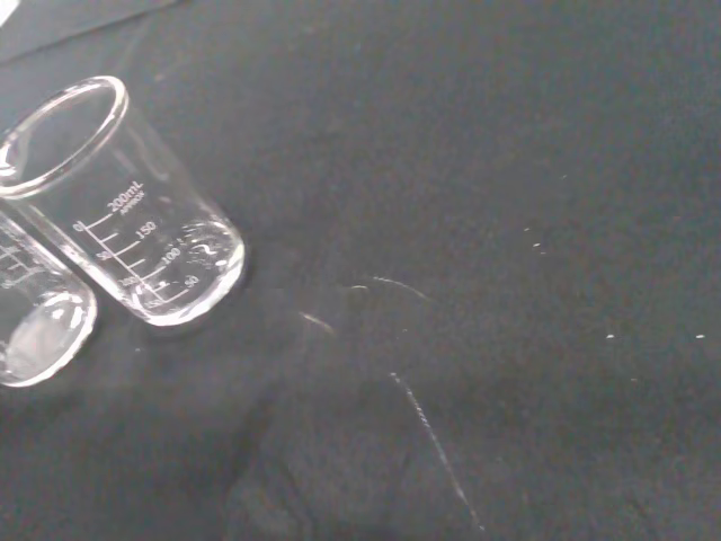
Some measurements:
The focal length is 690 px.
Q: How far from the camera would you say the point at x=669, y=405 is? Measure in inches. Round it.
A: Depth: 8 inches.
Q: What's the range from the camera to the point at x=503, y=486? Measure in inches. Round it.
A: I'd say 9 inches.
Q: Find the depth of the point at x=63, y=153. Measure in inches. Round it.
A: 12 inches.
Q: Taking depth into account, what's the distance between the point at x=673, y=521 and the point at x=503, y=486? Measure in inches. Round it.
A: Best guess: 2 inches.
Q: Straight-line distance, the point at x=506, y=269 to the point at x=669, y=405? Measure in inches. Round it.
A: roughly 3 inches
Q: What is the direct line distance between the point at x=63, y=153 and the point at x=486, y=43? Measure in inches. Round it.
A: Around 8 inches.
